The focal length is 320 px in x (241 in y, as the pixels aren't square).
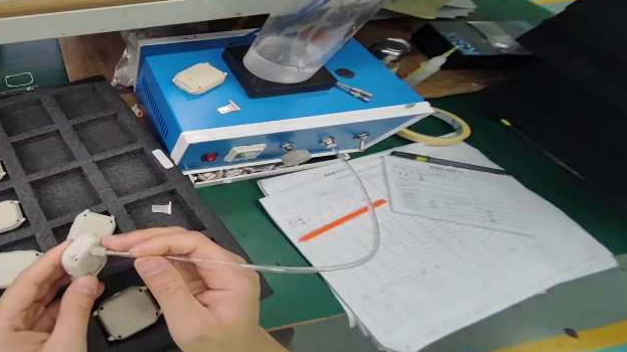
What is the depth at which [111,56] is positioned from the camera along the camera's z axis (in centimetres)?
43.5

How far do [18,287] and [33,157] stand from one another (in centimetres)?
19.2

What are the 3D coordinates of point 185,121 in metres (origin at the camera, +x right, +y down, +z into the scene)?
(-0.101, -0.065, 0.300)

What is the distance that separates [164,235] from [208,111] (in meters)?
0.173

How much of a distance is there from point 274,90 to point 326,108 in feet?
0.176

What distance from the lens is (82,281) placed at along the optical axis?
198mm

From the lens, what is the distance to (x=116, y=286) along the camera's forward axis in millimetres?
257

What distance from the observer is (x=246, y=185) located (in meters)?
0.435

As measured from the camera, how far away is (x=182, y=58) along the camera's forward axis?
33.5 cm

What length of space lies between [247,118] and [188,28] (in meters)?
0.215

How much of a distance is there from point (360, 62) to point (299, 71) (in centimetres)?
10.7

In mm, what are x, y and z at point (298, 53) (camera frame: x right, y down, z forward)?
(-6, -145, 329)

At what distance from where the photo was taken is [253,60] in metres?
0.344

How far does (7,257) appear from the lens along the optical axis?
0.705 feet

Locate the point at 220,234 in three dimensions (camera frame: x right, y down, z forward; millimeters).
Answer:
(-73, 75, 320)

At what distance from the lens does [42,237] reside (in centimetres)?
23.1

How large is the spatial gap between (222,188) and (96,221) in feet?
0.601

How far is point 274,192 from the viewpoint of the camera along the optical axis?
1.441 ft
